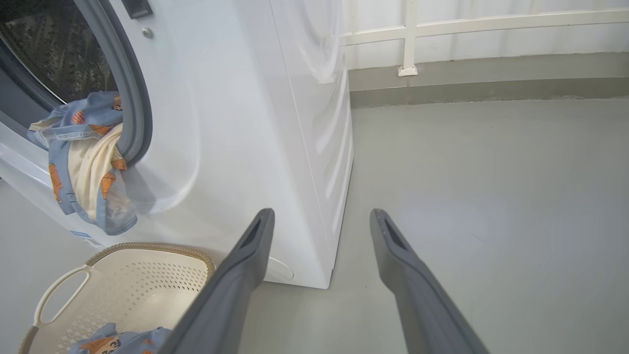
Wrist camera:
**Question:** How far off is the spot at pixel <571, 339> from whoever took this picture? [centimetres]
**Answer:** 32.5

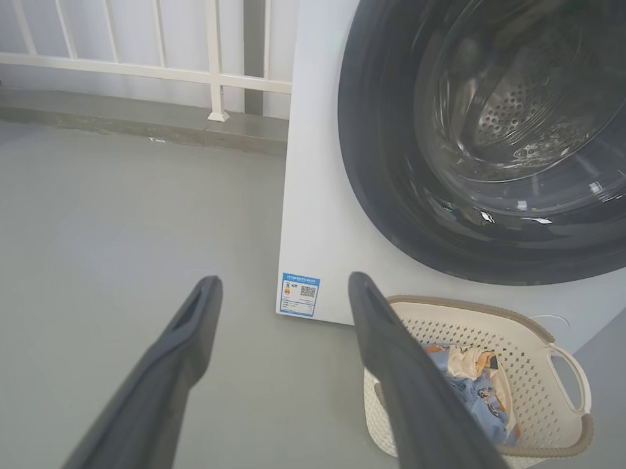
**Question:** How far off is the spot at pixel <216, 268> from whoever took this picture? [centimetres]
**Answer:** 70.2

